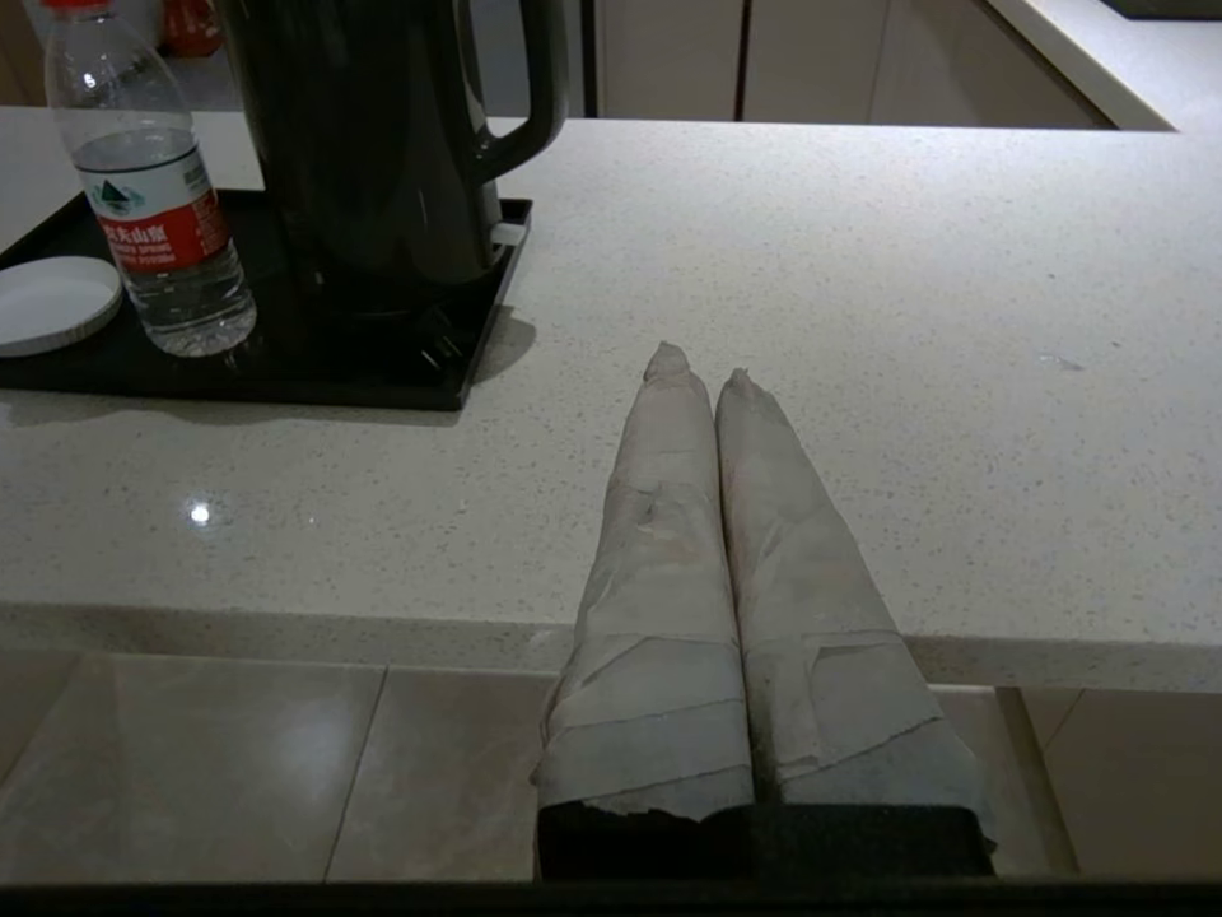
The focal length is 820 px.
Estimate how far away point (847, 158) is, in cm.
69.2
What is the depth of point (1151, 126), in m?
0.791
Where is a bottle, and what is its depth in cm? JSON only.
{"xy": [113, 93], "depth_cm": 39.9}
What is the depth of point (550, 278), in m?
0.545
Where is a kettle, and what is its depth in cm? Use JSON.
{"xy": [386, 157], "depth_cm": 44.0}
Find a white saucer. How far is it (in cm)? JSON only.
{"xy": [35, 307], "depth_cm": 46.9}
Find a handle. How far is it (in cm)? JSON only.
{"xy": [504, 150], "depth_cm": 47.9}
